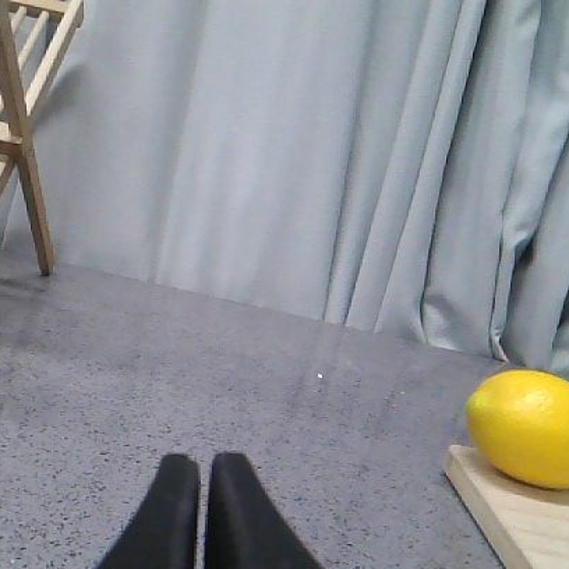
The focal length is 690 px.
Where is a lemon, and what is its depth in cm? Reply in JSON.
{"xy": [541, 428], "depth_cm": 37.7}
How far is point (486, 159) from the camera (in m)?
0.71
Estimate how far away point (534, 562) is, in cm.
32.5
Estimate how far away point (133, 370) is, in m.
0.51
